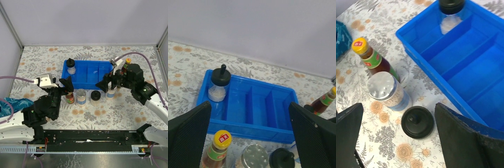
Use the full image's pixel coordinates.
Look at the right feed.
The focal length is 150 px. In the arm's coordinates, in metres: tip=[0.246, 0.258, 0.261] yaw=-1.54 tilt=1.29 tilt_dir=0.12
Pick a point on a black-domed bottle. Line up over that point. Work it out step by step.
Black-domed bottle: at (418, 121)
Where the gripper would land: (423, 124)
Offset right in the picture ~ -0.010 m
Offset up in the picture ~ 0.006 m
Picture right, in the arm's axes = (cos(yaw), sin(yaw)) = (cos(-1.54), sin(-1.54)) = (0.031, -1.000)
Picture up, in the arm's axes = (-sin(yaw), cos(yaw)) = (1.000, 0.031)
Move = offset right * picture right + offset up * picture up = -0.010 * (0.031, -1.000) + 0.006 * (1.000, 0.031) = (0.006, 0.010) m
Target = tip + move = (0.246, 0.258) + (0.006, 0.010) = (0.252, 0.268) m
Length of the move = sqrt(0.006**2 + 0.010**2) = 0.012 m
Lined up before moving (within 0.02 m)? 0.012 < 0.02, so yes
